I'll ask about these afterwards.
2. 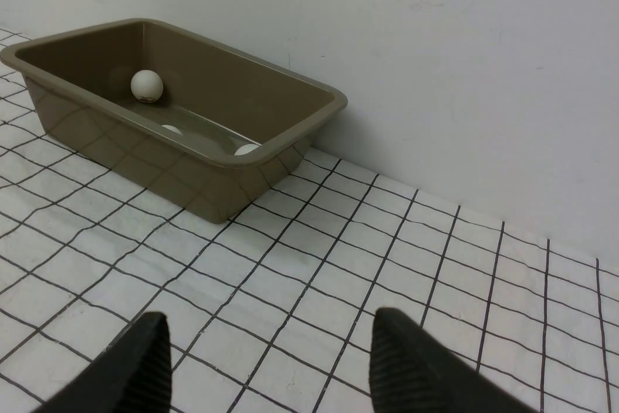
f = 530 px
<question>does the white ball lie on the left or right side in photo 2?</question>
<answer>left</answer>
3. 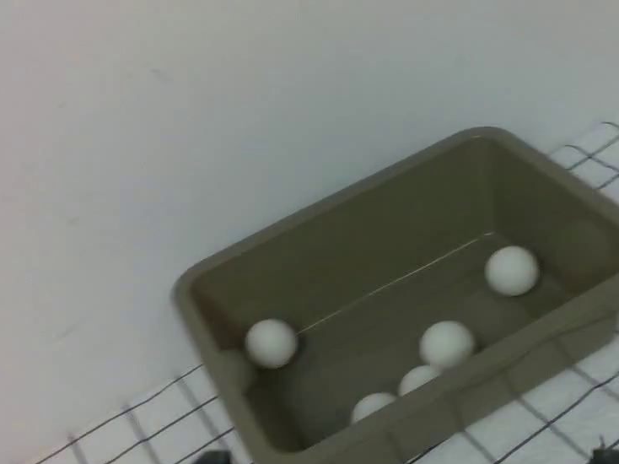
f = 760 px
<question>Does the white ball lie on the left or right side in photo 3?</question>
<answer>right</answer>
